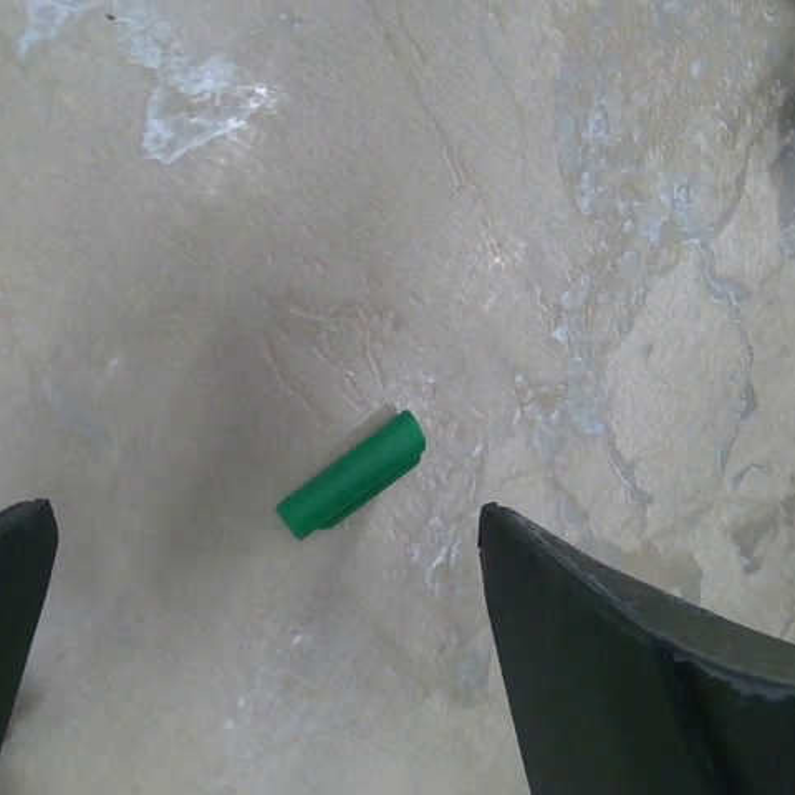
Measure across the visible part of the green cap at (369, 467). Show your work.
Real size ~ 4.2 cm
Opposite edges: (290, 527), (421, 429)
Size in the image = sqrt((421 - 290)**2 + (527 - 429)**2) = 164 px
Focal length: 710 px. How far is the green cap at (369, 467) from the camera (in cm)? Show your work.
Depth = focal length * real size / size in the image = 710 * 4.2 / 164 = 18.2 cm
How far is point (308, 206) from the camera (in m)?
0.179
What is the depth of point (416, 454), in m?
0.184
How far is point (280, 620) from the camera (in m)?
0.189
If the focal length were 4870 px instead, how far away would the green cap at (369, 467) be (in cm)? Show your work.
Depth = focal length * real size / size in the image = 4870 * 4.2 / 164 = 124.7 cm
